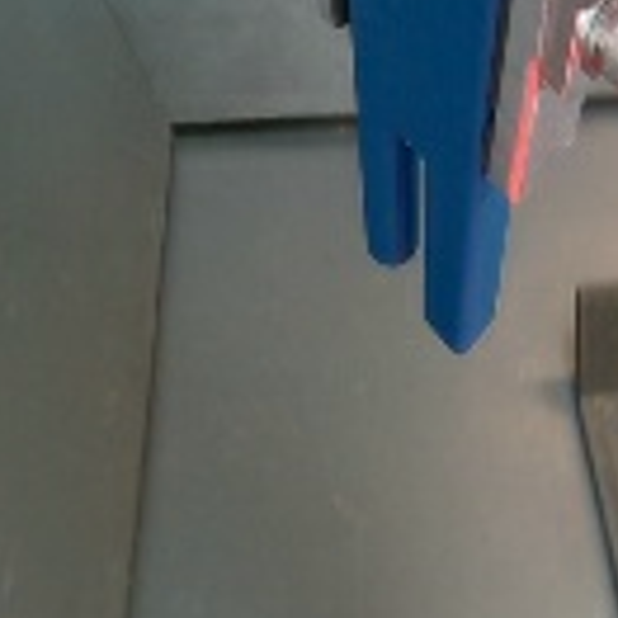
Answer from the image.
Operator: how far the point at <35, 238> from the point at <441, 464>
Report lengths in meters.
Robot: about 0.198 m
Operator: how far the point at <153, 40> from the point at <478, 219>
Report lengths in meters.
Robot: about 0.321 m
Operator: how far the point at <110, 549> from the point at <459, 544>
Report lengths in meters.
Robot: about 0.148 m
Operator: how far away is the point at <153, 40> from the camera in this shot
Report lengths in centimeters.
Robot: about 42.3 cm
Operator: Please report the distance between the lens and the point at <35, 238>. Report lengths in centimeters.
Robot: about 34.0 cm
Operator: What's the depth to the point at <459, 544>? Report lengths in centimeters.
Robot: about 33.0 cm
